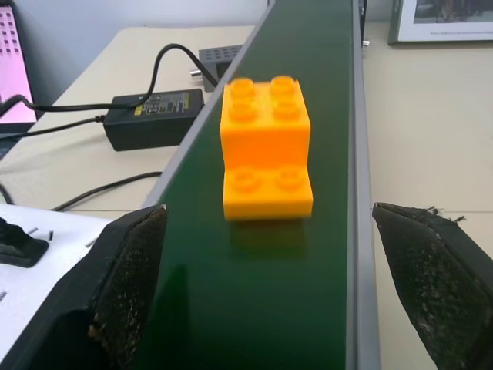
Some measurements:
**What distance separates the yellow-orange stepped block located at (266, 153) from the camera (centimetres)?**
12.0

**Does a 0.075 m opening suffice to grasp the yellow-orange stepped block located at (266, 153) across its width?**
yes

